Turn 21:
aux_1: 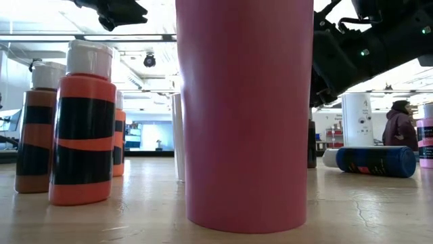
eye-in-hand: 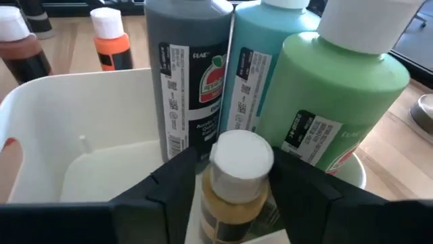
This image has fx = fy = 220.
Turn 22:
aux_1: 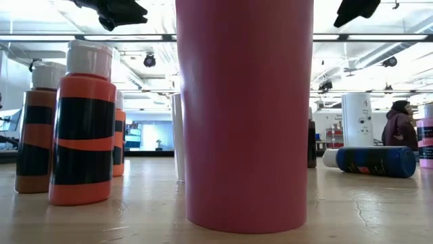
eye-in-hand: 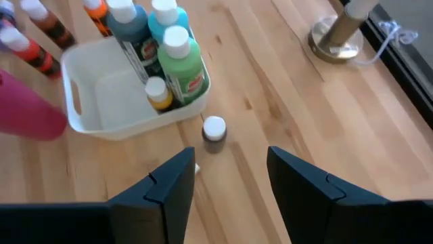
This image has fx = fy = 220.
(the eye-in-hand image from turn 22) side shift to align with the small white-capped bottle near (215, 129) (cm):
1.1 to the left
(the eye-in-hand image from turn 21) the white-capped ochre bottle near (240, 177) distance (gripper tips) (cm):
2.4
